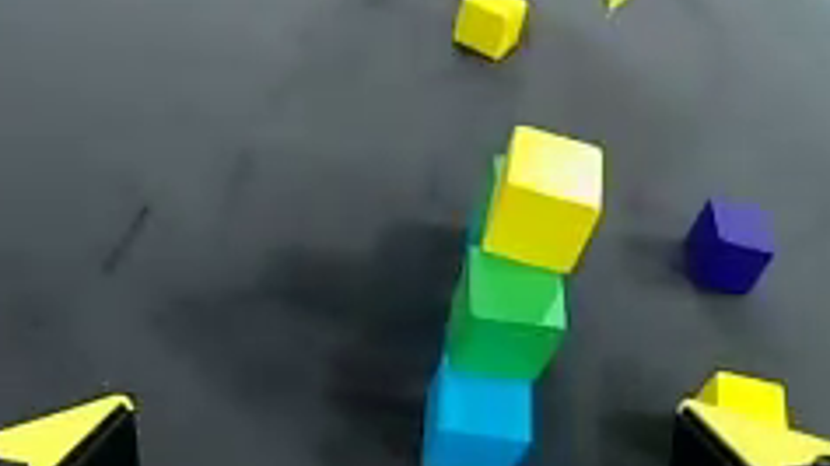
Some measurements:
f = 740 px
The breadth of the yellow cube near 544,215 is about 31 millimetres.
